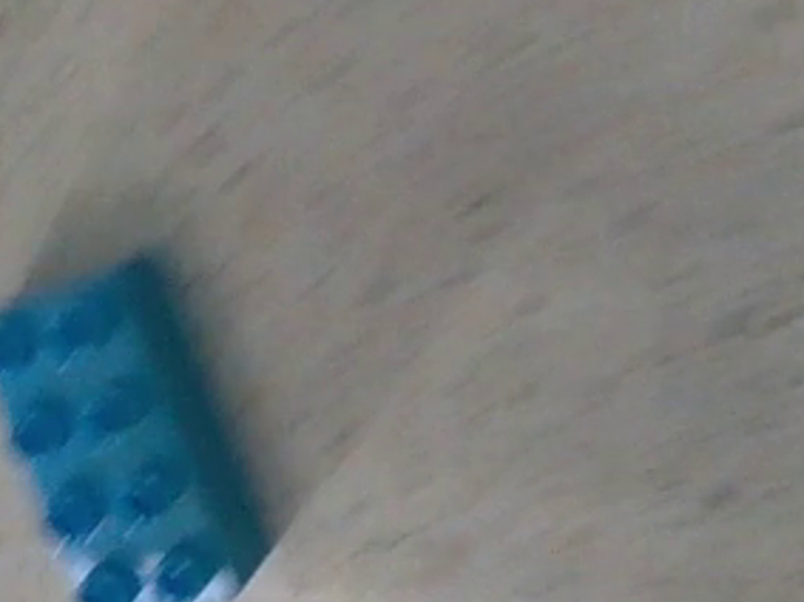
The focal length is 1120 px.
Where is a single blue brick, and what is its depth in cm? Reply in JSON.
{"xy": [115, 435], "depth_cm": 19.4}
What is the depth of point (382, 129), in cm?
19.4
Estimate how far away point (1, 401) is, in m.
0.199
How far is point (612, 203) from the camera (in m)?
0.190
